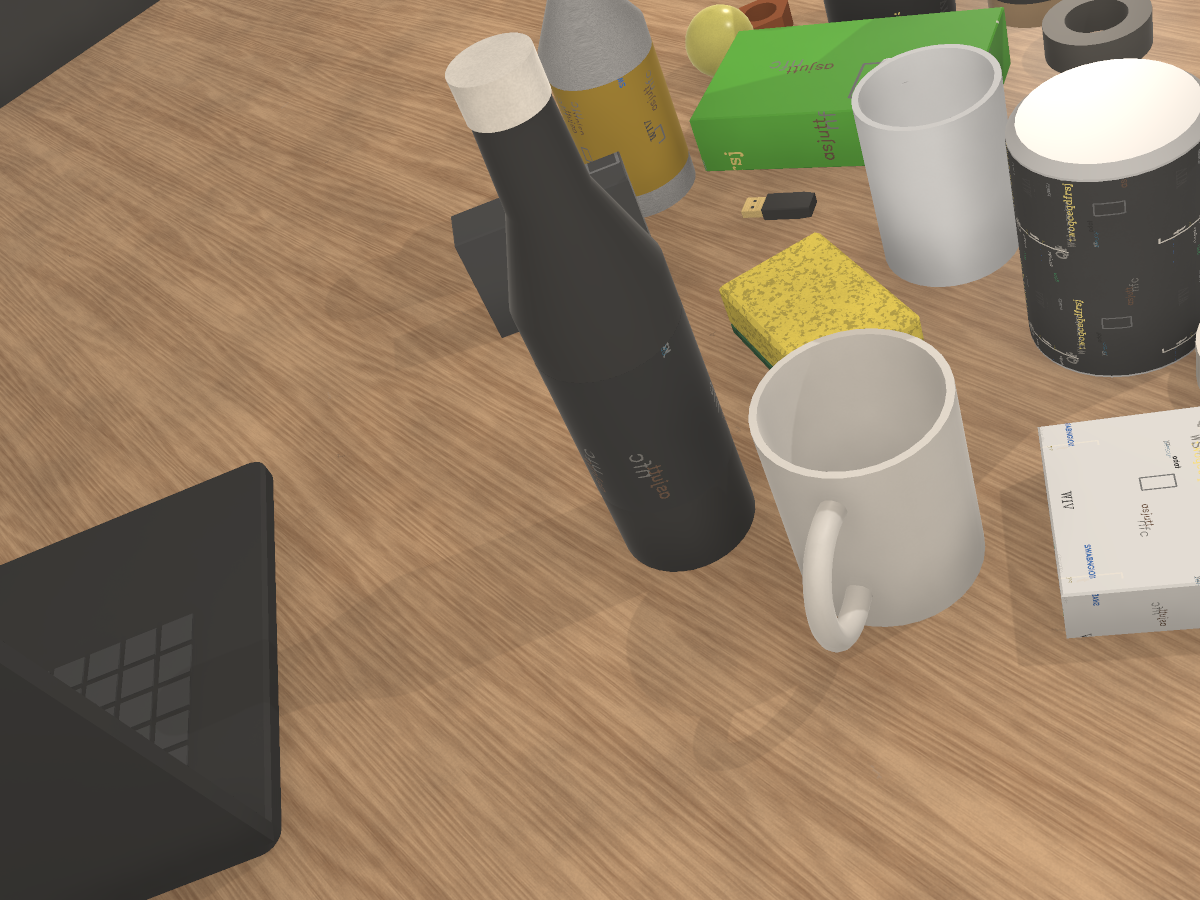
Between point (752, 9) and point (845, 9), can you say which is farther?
point (752, 9)

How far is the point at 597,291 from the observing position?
442mm

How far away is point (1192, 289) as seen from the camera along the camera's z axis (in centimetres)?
50.4

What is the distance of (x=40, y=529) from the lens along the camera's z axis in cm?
71.4

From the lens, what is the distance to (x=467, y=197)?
80.3 cm

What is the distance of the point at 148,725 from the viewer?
0.567 m

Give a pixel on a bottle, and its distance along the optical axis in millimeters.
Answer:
[603,322], 446 millimeters

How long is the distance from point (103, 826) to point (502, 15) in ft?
2.262

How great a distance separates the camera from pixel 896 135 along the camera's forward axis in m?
0.553

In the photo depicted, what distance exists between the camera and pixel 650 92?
68.1 cm

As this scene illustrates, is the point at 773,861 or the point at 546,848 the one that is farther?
the point at 546,848

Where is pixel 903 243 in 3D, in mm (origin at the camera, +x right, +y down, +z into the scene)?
(142, -97, 600)

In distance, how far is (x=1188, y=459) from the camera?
1.525ft

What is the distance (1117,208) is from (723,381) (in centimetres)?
20.2

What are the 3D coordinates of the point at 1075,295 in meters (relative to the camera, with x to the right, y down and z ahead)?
(0.189, -0.061, 0.508)

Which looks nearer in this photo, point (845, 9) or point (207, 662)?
point (207, 662)

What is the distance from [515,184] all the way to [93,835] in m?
0.280

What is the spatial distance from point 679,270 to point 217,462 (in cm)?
27.3
